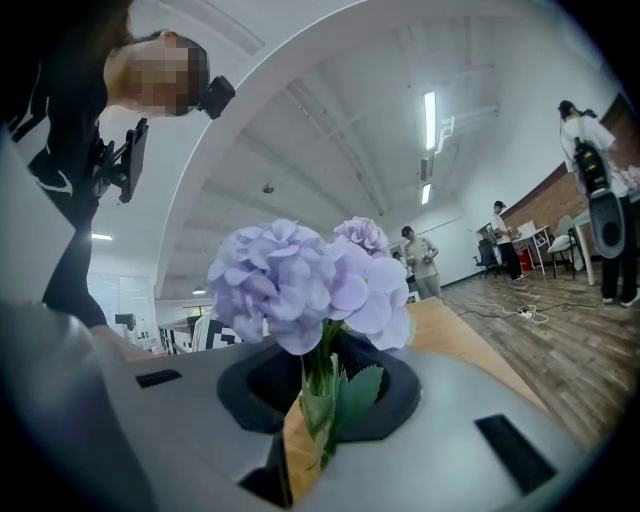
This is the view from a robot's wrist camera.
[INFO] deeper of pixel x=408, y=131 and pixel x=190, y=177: pixel x=408, y=131
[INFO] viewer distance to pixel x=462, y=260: 430 cm
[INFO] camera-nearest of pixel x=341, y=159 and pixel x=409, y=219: pixel x=341, y=159
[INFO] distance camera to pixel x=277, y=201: 390 cm
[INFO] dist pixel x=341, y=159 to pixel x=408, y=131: 158 cm
